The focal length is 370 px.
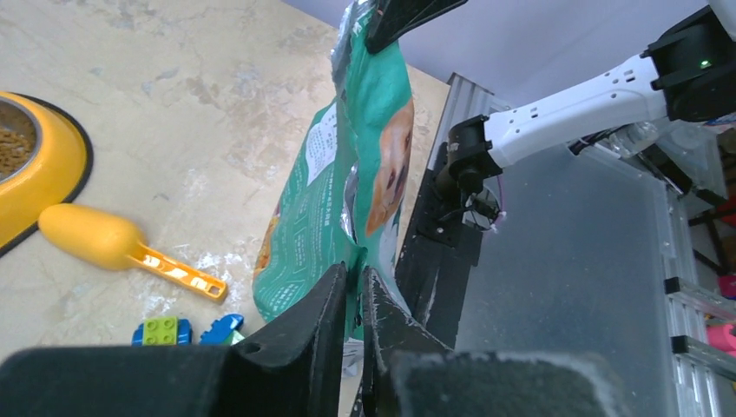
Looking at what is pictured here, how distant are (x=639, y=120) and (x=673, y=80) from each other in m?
0.051

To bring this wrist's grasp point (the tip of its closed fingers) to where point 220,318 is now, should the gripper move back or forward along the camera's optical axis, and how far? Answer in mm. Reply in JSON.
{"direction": "forward", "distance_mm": 305}

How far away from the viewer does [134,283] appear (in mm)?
441

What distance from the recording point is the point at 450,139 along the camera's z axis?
1.793 ft

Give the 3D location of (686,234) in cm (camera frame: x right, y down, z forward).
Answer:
(67.3, 4.8, 79.2)

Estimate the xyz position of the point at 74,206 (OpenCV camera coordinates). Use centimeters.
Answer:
(-36.1, -0.7, 44.4)

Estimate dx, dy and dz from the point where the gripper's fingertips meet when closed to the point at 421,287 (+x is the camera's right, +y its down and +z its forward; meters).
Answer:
(0.078, 0.087, 0.402)

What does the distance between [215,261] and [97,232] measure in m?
0.132

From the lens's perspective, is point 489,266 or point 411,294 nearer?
point 411,294

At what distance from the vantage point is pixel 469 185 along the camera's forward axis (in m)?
0.549

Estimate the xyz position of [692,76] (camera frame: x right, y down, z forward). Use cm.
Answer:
(31.6, -13.5, 36.6)

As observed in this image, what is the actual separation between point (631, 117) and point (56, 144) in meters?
0.676

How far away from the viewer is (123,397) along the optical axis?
31mm

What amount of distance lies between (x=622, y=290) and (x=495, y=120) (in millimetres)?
420

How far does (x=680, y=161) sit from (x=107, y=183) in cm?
117.4

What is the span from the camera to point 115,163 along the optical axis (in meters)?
0.496

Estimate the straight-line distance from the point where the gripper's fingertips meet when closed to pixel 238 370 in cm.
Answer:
10.8

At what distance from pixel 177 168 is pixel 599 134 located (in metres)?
0.785

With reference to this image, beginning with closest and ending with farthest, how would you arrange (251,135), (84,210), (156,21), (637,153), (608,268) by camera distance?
(84,210), (251,135), (156,21), (608,268), (637,153)

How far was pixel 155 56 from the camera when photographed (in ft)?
1.939

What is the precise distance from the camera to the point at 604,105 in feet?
1.371

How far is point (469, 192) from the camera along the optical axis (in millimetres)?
566

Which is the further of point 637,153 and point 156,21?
point 637,153

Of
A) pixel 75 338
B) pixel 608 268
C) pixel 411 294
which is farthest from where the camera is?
pixel 608 268

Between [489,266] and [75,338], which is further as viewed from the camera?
[489,266]

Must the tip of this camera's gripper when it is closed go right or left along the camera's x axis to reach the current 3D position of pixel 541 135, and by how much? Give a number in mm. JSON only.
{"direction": "right", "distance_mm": 219}

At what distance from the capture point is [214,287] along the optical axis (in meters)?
0.455
